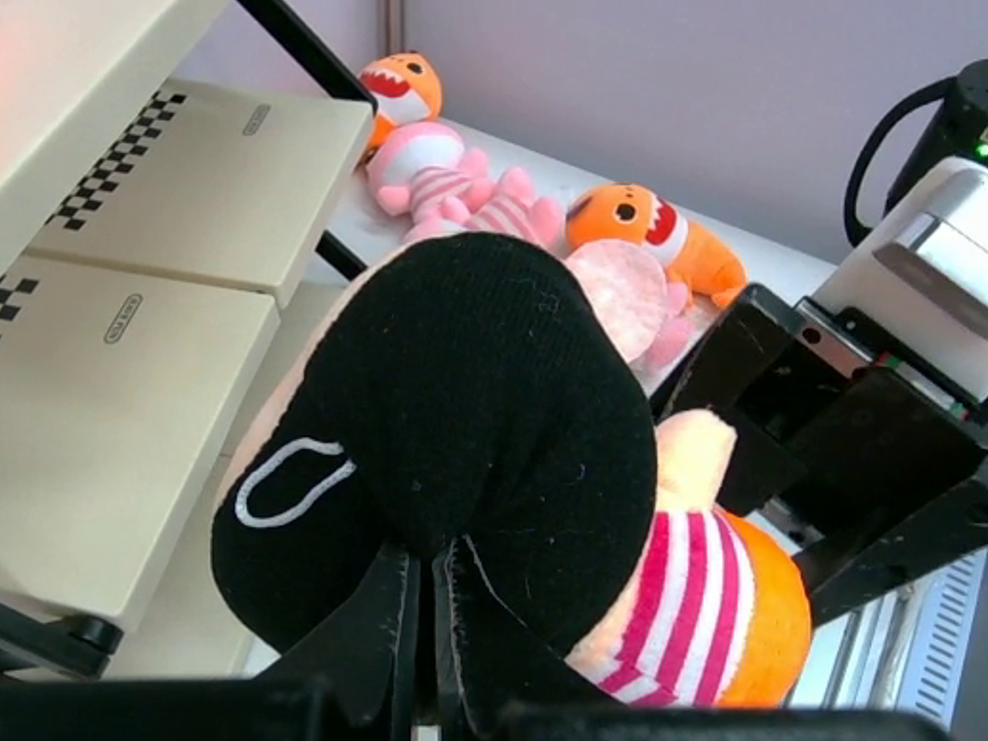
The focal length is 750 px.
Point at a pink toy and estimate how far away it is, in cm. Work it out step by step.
Location: (423, 174)
Endpoints: (367, 172), (486, 172)
Span in the image = 486 − 367 = 119 px
Actual span ≈ 13.9 cm
Depth = focal length × actual span / span in the image = 750 × 13.9 / 119 = 87.6 cm
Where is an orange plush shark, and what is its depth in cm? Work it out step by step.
Location: (627, 212)
Endpoints: (576, 204), (744, 273)
Span in the image = √((744 − 576)² + (273 − 204)²) = 182 px
Actual span ≈ 19.5 cm
Depth = focal length × actual span / span in the image = 750 × 19.5 / 182 = 80.4 cm
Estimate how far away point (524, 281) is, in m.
0.149
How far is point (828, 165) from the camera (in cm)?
83.5
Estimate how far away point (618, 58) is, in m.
0.875
